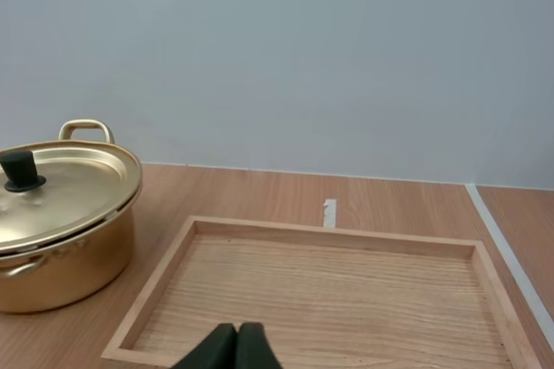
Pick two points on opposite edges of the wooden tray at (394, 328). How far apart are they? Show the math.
Real size ≈ 25.8 cm
Opposite edges: (140, 292), (529, 344)
Size in pixels = √((529 − 140)² + (344 − 292)²) = 392 px
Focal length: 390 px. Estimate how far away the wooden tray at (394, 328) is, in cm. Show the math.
Depth = focal length × real size / size in pixels = 390 × 25.8 / 392 = 25.7 cm
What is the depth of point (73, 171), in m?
0.32
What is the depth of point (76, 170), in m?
0.32
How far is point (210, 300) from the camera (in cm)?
29.0
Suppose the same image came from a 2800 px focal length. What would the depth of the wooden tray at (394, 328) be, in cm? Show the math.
Depth = focal length × real size / size in pixels = 2800 × 25.8 / 392 = 184.3 cm
